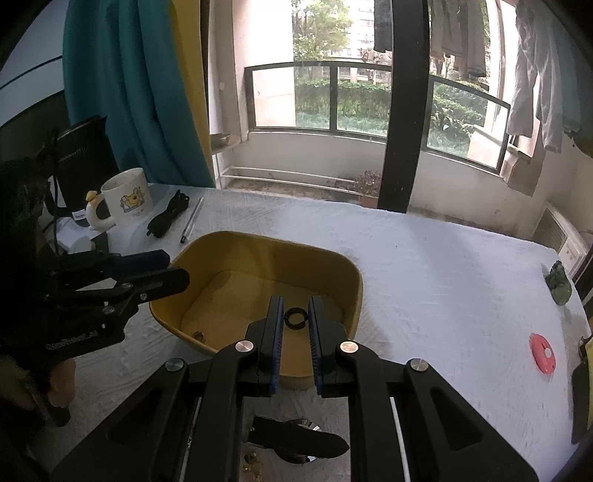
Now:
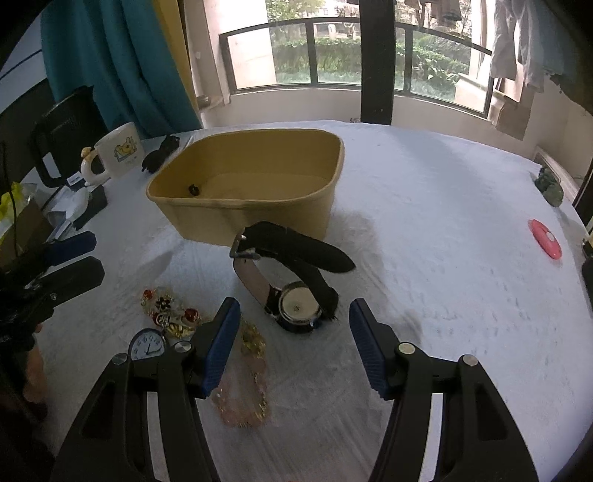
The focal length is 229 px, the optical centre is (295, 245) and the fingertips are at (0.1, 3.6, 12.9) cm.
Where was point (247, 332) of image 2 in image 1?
[248, 456]
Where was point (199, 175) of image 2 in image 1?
[206, 271]
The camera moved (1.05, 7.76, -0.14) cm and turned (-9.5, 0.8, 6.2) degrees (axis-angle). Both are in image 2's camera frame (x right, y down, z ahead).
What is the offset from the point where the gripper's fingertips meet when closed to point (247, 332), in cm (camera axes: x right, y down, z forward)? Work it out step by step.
Match in image 1: (248, 456)
Lens distortion: too large to triangulate
Estimated depth ≈ 13.1 cm
Right of the camera ≈ -3.0 cm
Down from the camera ≈ 5.3 cm
From the fingertips = (right, down, depth) - fingertips = (-3.0, 5.3, 13.1) - (0.1, 3.6, 12.9) = (-3.1, 1.7, 0.2) cm
Would closing now pinch that exact spot? maybe
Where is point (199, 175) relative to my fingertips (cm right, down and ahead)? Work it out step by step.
Match in image 1: (206, 271)
Lens distortion: too large to triangulate
Estimated depth ≈ 23.0 cm
Right of the camera ≈ -10.6 cm
Down from the camera ≈ -7.8 cm
From the fingertips = (right, down, depth) - fingertips = (-10.6, -7.8, 23.0) - (0.1, 3.6, 12.9) = (-10.7, -11.4, 10.1) cm
Would closing now pinch that exact spot? no
